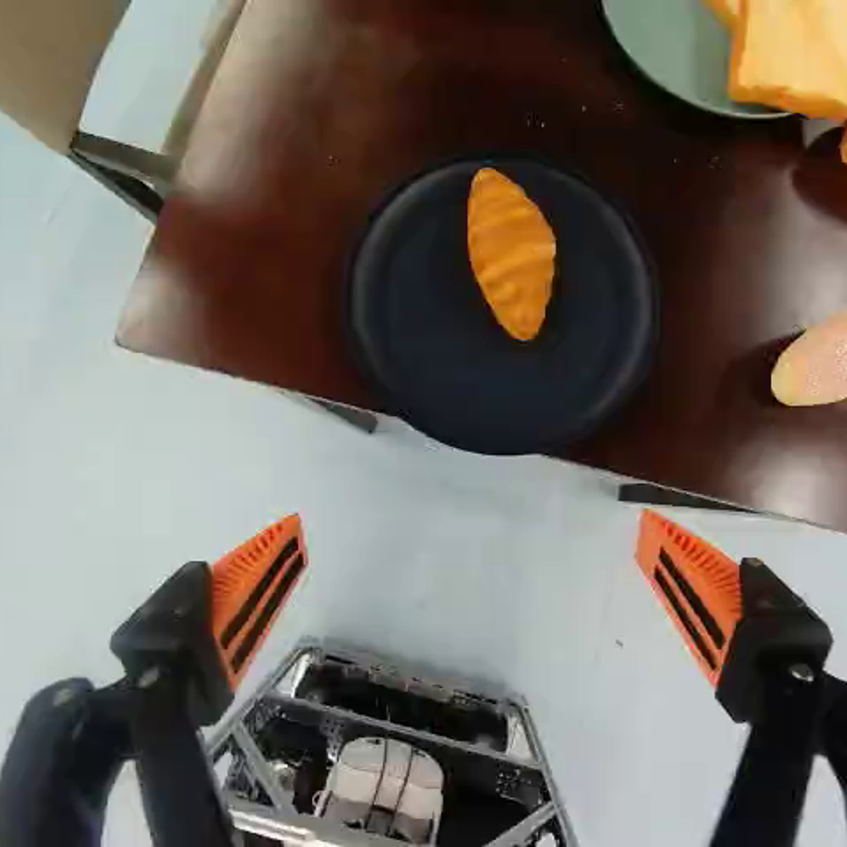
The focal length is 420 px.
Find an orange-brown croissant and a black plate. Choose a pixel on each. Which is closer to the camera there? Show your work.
Orange-brown croissant: pixel (510, 256), depth ≈ 30.4 cm
Black plate: pixel (410, 362), depth ≈ 33.6 cm
Compare the depths: 30.4 < 33.6
Closer: orange-brown croissant
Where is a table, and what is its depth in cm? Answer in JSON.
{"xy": [269, 232], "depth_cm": 34.9}
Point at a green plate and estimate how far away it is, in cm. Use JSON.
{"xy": [657, 50], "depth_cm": 37.7}
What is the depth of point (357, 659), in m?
0.979
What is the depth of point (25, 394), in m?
1.010
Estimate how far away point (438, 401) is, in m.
0.331
